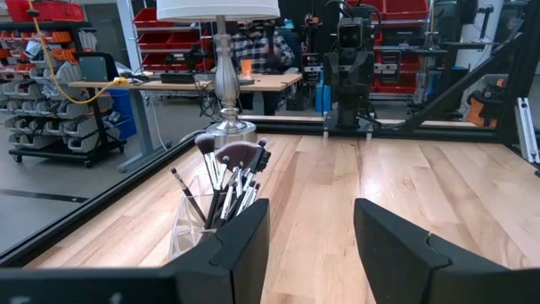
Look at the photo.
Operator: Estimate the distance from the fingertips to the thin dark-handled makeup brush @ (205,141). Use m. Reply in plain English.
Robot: The straight-line distance between the gripper tips and the thin dark-handled makeup brush @ (205,141) is 0.238 meters.
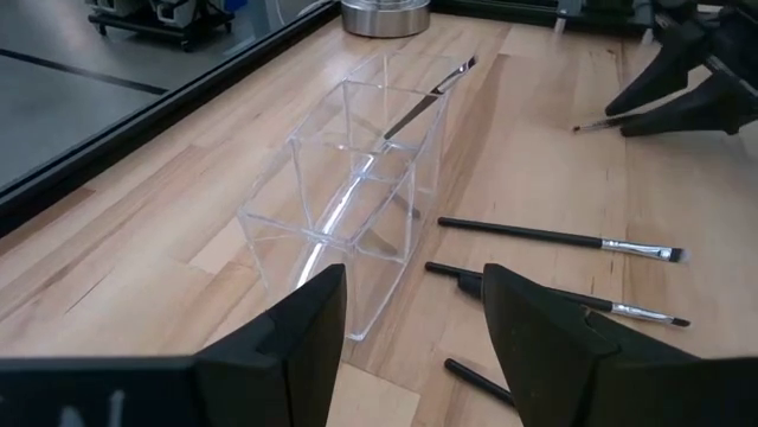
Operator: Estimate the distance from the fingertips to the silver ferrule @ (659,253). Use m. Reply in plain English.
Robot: The straight-line distance between the gripper tips and the silver ferrule @ (659,253) is 0.203 meters.
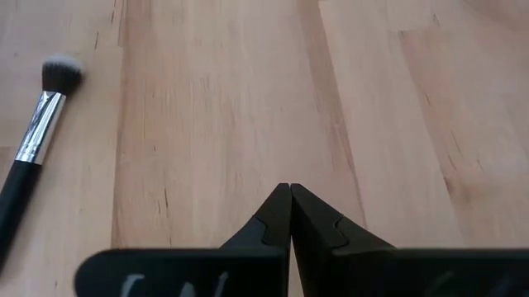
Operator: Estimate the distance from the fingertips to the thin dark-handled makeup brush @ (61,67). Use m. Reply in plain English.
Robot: The straight-line distance between the gripper tips and the thin dark-handled makeup brush @ (61,67) is 0.173 meters.
